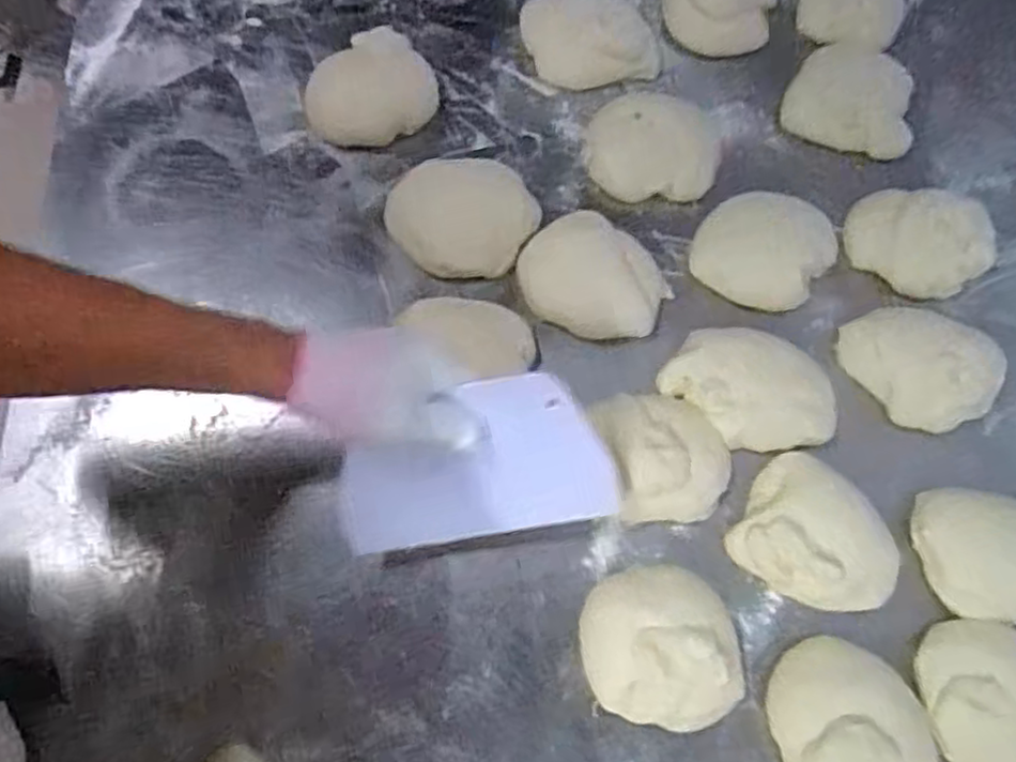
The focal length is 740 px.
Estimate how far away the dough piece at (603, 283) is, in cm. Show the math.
Endpoints: (518, 285), (668, 286)
True size ≈ 12.4 cm
Size in the image = √((668 - 518)² + (286 - 285)²) = 150 px
Distance from the camera = focal length × true size / size in the image = 740 × 12.4 / 150 = 61.2 cm
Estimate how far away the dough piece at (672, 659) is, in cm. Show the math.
Endpoints: (664, 564), (665, 730)
True size ≈ 11.9 cm
Size in the image = √((665 - 664)² + (730 - 564)²) = 166 px
Distance from the camera = focal length × true size / size in the image = 740 × 11.9 / 166 = 53.0 cm
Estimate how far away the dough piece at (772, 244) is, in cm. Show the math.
Endpoints: (688, 251), (838, 251)
True size ≈ 12.9 cm
Size in the image = 838 - 688 = 150 px
Distance from the camera = focal length × true size / size in the image = 740 × 12.9 / 150 = 63.6 cm
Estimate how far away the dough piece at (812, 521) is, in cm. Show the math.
Endpoints: (749, 491), (893, 593)
True size ≈ 13.5 cm
Size in the image = √((893 - 749)² + (593 - 491)²) = 176 px
Distance from the camera = focal length × true size / size in the image = 740 × 13.5 / 176 = 56.8 cm
